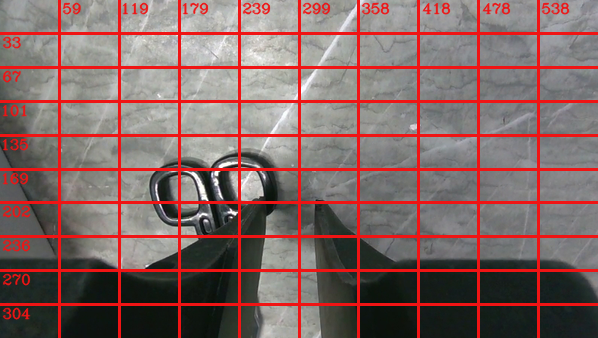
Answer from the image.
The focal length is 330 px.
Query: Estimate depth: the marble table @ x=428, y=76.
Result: about 0.134 meters
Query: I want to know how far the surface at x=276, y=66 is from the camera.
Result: about 0.140 meters
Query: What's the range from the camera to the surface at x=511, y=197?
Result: about 0.144 meters
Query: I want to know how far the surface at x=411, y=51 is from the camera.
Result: about 0.132 meters
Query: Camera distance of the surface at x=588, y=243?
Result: about 0.145 meters
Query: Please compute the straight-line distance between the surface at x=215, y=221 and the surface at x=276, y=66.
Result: about 0.080 meters
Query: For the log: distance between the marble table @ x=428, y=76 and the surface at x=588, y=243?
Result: about 0.106 meters
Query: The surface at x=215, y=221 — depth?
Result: about 0.162 meters
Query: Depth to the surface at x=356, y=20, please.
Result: about 0.131 meters
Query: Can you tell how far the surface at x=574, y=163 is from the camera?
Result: about 0.136 meters
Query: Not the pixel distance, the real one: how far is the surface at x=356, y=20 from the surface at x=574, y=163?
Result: about 0.110 meters
